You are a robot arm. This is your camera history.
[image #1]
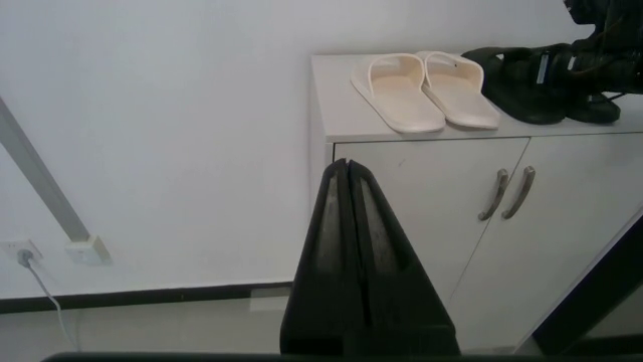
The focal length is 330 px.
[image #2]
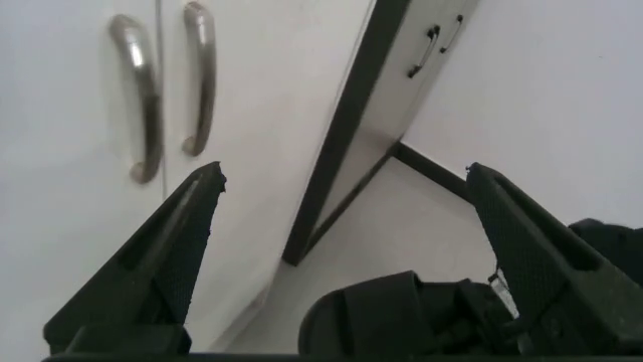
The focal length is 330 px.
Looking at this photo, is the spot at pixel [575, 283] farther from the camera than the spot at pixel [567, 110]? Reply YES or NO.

NO

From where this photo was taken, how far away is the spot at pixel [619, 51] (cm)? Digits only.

75.6

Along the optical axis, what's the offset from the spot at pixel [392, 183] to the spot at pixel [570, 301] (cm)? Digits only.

-111.1

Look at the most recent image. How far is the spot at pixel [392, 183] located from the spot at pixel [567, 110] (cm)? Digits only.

55.1

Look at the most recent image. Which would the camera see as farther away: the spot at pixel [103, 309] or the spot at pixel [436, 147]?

spot at pixel [436, 147]

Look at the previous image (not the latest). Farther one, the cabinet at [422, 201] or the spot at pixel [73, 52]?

spot at pixel [73, 52]

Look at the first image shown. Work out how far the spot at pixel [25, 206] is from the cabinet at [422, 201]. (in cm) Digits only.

73.3

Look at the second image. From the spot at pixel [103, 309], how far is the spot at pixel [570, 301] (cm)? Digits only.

10.3

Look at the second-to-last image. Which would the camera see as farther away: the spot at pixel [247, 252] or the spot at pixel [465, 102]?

spot at pixel [247, 252]

